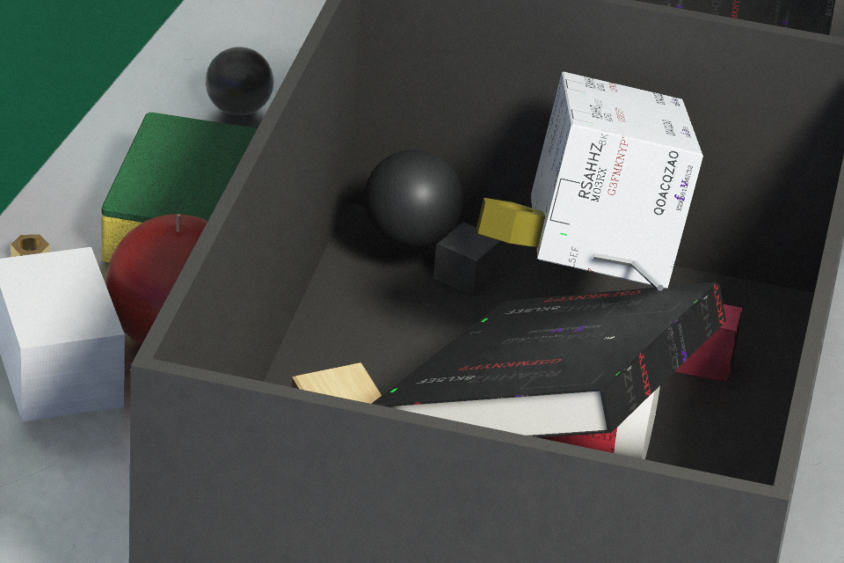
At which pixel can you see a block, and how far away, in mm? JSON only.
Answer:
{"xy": [60, 335], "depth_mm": 1472}

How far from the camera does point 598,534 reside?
1254 mm

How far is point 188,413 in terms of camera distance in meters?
1.270

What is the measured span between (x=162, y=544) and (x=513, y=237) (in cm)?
25.6

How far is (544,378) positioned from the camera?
1.321m

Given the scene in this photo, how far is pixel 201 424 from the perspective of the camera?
4.174 feet

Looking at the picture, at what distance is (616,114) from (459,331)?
0.177m

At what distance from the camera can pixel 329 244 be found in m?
1.634

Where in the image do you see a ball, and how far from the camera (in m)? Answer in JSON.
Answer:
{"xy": [239, 81], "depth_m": 1.715}

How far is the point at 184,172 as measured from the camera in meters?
1.620

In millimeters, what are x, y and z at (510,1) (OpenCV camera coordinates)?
(49, -157, 1566)

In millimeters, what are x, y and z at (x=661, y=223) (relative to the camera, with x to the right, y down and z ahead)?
(123, -30, 1436)

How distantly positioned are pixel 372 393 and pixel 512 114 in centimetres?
22.6

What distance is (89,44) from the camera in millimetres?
3335

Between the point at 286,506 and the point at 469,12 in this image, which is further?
the point at 469,12

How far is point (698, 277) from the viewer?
163.4cm

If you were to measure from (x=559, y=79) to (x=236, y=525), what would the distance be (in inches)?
15.75

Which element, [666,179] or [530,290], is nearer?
[666,179]

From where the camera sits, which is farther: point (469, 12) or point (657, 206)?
point (469, 12)
